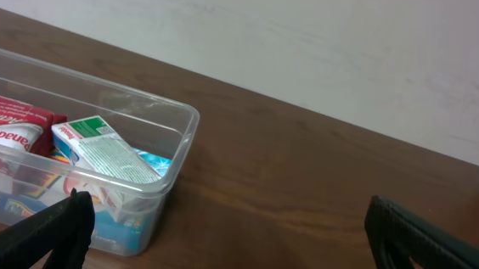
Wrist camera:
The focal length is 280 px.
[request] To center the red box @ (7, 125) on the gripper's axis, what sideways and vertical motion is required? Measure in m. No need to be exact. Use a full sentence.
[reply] The sideways and vertical offset from the gripper's axis to the red box @ (7, 125) is 0.19 m to the left and 0.03 m down.
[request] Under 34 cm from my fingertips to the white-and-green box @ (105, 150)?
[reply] Yes
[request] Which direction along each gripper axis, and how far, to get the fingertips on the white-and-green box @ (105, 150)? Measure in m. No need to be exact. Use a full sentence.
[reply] Measured from the fingertips in gripper coordinates, the white-and-green box @ (105, 150) lies 0.11 m to the left, 0.06 m down and 0.14 m forward.
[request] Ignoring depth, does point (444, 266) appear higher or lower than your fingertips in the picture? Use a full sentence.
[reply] In the picture, point (444, 266) appears lower than the fingertips.
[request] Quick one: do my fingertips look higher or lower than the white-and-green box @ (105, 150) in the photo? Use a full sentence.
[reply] The fingertips are lower in the photo.
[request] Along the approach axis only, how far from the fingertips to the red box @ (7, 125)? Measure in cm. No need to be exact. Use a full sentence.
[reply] Depth-wise, along the approach, the red box @ (7, 125) lies in front of the fingers by 13 cm.
